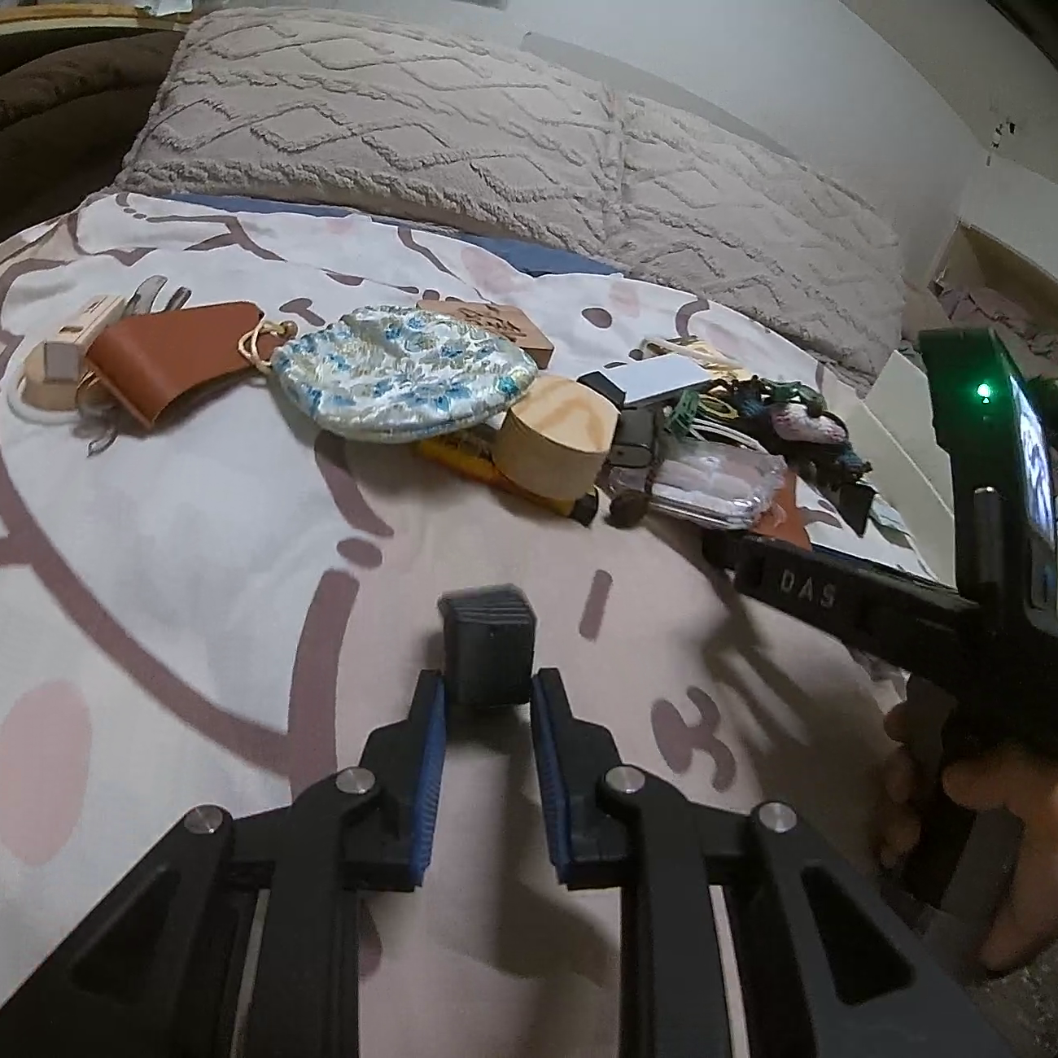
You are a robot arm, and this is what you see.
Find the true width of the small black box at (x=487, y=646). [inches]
My estimate is 0.8 inches.
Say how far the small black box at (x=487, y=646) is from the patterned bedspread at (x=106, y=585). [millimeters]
Roughly 110 millimeters in a straight line.
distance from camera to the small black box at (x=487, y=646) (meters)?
About 0.111 meters.
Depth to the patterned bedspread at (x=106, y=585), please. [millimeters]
Maybe 113 millimeters.
